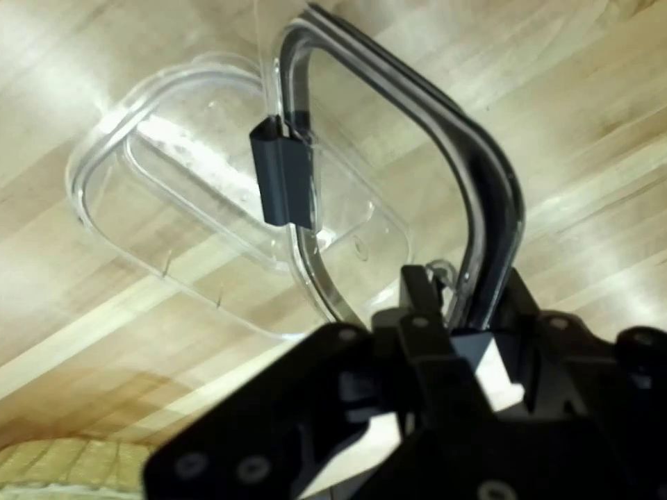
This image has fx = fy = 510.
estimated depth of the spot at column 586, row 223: 41 centimeters.
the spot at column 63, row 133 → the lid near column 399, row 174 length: 20 centimeters.
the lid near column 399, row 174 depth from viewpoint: 35 centimeters.
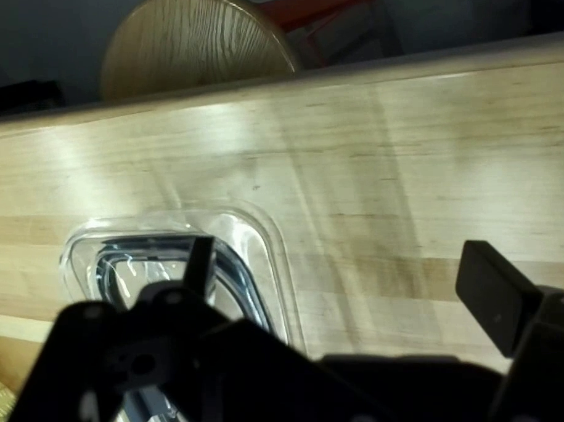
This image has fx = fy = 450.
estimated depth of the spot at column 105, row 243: 32 centimeters.
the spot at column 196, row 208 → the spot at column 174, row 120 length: 6 centimeters.
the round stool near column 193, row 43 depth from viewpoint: 59 centimeters.
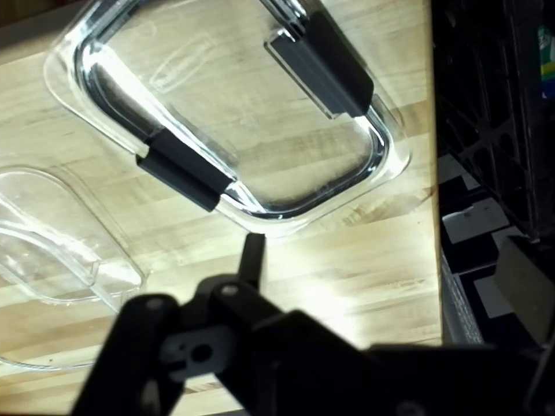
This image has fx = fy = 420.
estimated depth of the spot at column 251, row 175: 29 centimeters.
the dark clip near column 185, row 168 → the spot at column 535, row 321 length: 21 centimeters.
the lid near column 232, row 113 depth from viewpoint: 25 centimeters.
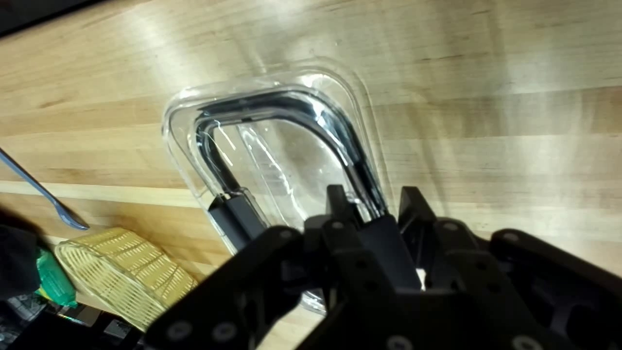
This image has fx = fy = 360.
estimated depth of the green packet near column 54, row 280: 70 centimeters.
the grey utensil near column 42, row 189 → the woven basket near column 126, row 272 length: 20 centimeters.
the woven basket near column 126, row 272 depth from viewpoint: 42 centimeters.
